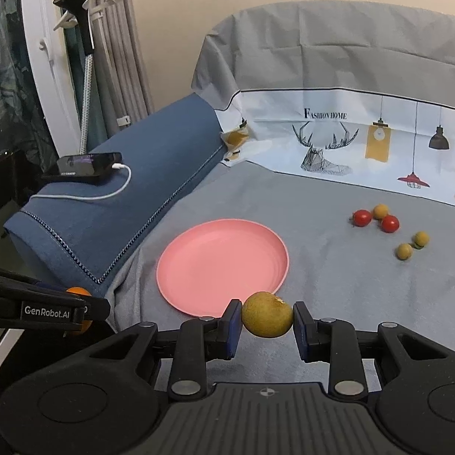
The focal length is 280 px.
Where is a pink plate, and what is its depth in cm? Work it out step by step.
Position in the image: (218, 262)
Edge pixels: (161, 292), (280, 239)
Size in pixels = √((280 − 161)² + (292 − 239)²) = 130 px
Physical size ≈ 19.8 cm
Depth = focal length × physical size ÷ size in pixels = 280 × 19.8 ÷ 130 = 42.6 cm
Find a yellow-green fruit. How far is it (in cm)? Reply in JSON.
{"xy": [267, 317], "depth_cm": 12.7}
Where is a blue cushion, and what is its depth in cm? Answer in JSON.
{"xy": [82, 240], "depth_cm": 33.2}
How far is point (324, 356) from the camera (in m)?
0.10
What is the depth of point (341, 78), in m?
0.61
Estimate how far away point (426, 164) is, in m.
0.60
